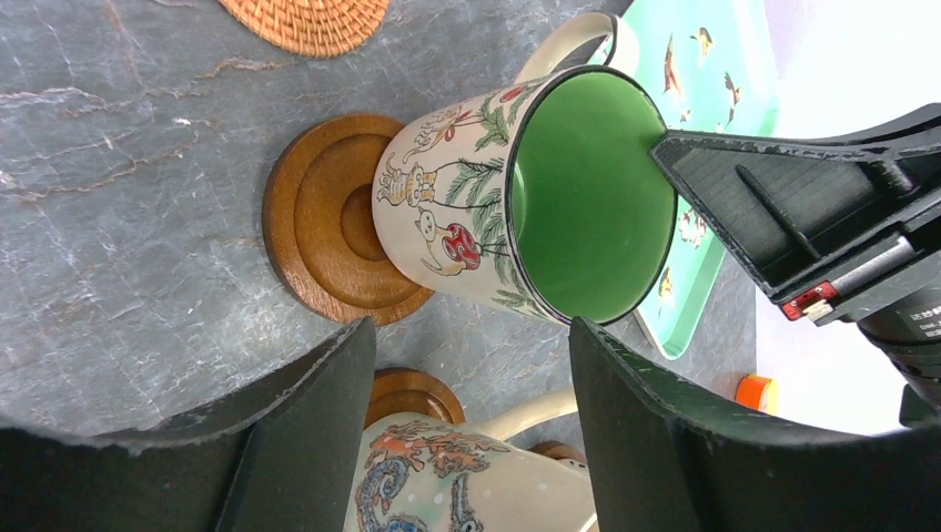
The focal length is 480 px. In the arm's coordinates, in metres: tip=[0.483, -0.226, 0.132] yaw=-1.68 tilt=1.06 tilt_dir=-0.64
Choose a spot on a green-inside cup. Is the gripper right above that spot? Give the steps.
Green-inside cup: pixel (593, 194)
Where the gripper would land: (318, 300)
Gap right in the image ~ 0.100 m
Gap up in the image ~ 0.051 m
Image right, in the arm's axes = (cos(yaw), sin(yaw)) = (cos(-1.68), sin(-1.68)) = (-0.109, -0.994)
Image up, in the arm's axes = (-sin(yaw), cos(yaw)) = (0.994, -0.109)
Move = gap right * image right + gap up * image up = 0.100 * (-0.109, -0.994) + 0.051 * (0.994, -0.109) = (0.040, -0.105) m
Target = tip + move = (0.483, -0.226) + (0.040, -0.105) = (0.523, -0.331) m
Length of the move = sqrt(0.040**2 + (-0.105)**2) = 0.112 m
Lined up (within 0.02 m)? 0.112 >= 0.02, so no
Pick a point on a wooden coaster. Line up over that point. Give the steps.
Wooden coaster: pixel (331, 263)
Where the gripper would land: (318, 300)
Gap right in the image ~ 0.006 m
Gap up in the image ~ 0.018 m
Image right, in the arm's axes = (cos(yaw), sin(yaw)) = (cos(-1.68), sin(-1.68)) = (-0.109, -0.994)
Image up, in the arm's axes = (-sin(yaw), cos(yaw)) = (0.994, -0.109)
Move = gap right * image right + gap up * image up = 0.006 * (-0.109, -0.994) + 0.018 * (0.994, -0.109) = (0.017, -0.008) m
Target = tip + move = (0.483, -0.226) + (0.017, -0.008) = (0.500, -0.234) m
Length of the move = sqrt(0.017**2 + (-0.008)**2) = 0.019 m
Already lined up (within 0.02 m)? 0.019 < 0.02, so yes
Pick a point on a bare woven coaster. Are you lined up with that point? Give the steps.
Bare woven coaster: pixel (319, 28)
Where the gripper would land: (318, 300)
Gap right in the image ~ 0.000 m
Gap up in the image ~ 0.129 m
Image right, in the arm's axes = (cos(yaw), sin(yaw)) = (cos(-1.68), sin(-1.68)) = (-0.109, -0.994)
Image up, in the arm's axes = (-sin(yaw), cos(yaw)) = (0.994, -0.109)
Move = gap right * image right + gap up * image up = 0.000 * (-0.109, -0.994) + 0.129 * (0.994, -0.109) = (0.128, -0.014) m
Target = tip + move = (0.483, -0.226) + (0.128, -0.014) = (0.611, -0.240) m
Length of the move = sqrt(0.128**2 + (-0.014)**2) = 0.129 m
Lined up (within 0.02 m)? 0.129 >= 0.02, so no
